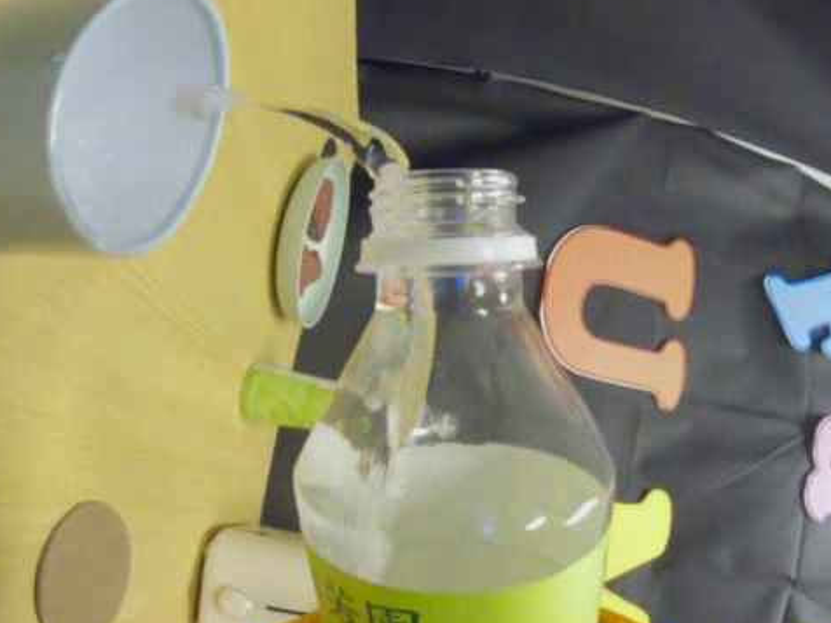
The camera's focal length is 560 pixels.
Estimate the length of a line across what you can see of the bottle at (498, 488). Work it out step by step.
Physical size ≈ 6.0 cm
Edges: (302, 537), (611, 461)
Size in the image = √((611 − 302)² + (537 − 461)²) = 318 px
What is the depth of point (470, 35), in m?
0.776
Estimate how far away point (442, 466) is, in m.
0.093
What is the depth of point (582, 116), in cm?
93.0
